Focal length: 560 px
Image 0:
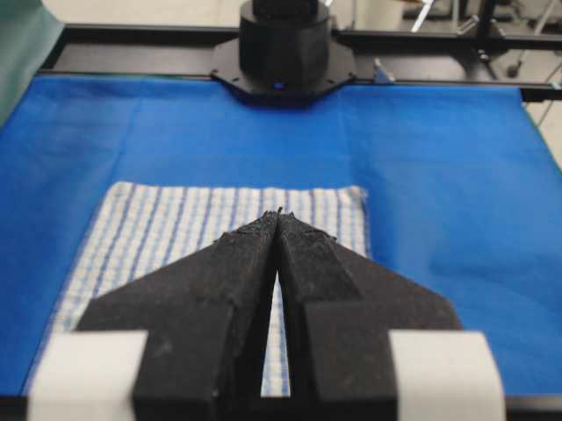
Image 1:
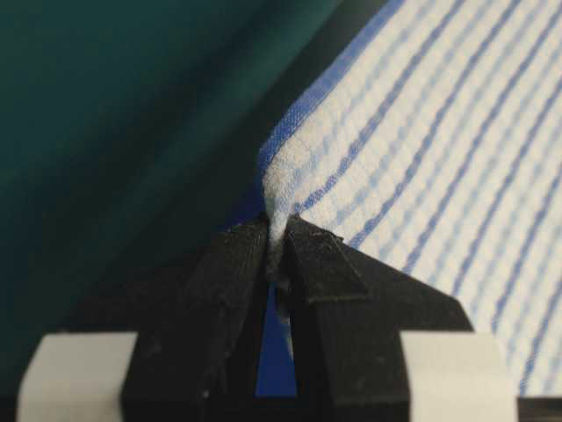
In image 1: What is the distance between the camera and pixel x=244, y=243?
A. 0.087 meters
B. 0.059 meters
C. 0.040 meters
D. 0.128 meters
D. 0.128 meters
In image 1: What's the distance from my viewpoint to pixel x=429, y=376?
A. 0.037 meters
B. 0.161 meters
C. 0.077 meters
C. 0.077 meters
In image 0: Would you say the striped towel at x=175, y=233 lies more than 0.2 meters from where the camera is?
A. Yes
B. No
A. Yes
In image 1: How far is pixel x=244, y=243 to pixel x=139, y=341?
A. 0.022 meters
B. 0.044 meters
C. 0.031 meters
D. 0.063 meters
B. 0.044 meters
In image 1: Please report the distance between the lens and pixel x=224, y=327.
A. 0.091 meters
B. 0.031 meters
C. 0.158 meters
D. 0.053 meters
A. 0.091 meters
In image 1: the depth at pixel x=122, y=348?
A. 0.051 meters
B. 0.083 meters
B. 0.083 meters
